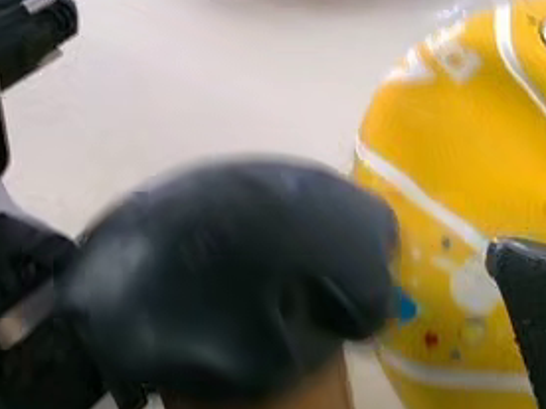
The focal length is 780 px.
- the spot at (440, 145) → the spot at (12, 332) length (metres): 0.152
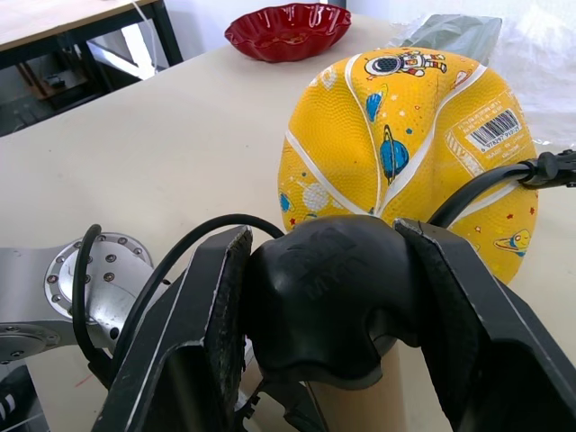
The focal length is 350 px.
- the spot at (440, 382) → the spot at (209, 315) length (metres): 0.048
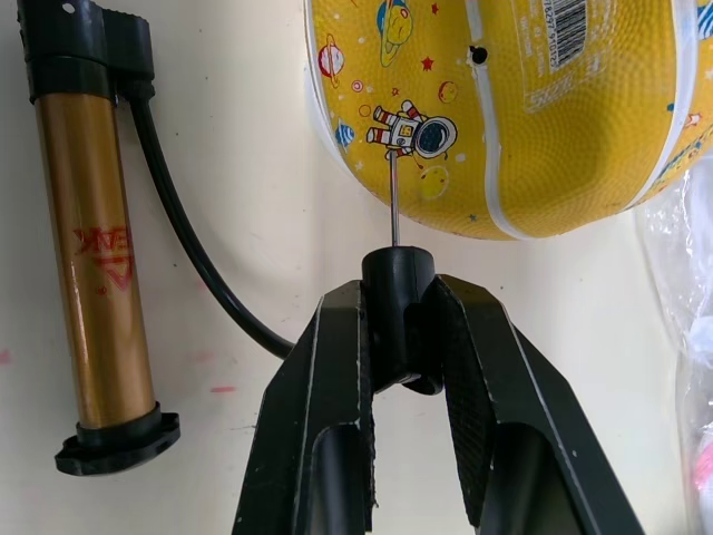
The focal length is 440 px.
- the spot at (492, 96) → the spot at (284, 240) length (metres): 0.111
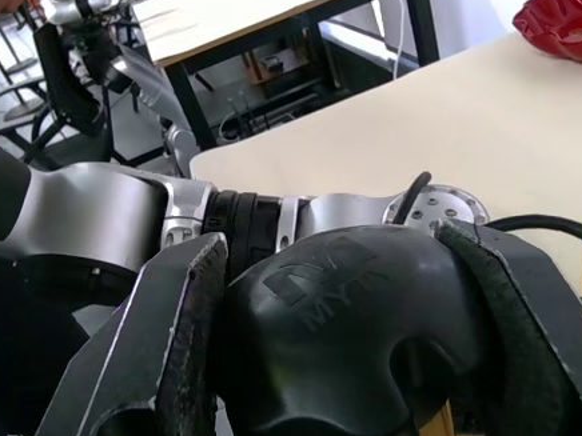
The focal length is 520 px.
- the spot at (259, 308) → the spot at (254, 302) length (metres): 0.002
